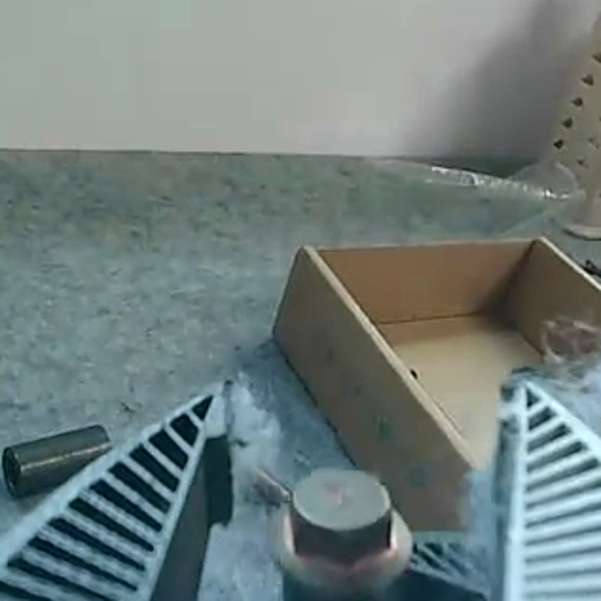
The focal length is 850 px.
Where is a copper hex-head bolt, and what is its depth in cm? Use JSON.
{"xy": [342, 514], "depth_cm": 12.1}
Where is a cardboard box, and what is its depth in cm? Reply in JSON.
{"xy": [363, 334], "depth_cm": 33.6}
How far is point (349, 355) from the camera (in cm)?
34.5
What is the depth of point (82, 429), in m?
0.299
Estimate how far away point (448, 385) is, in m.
0.406
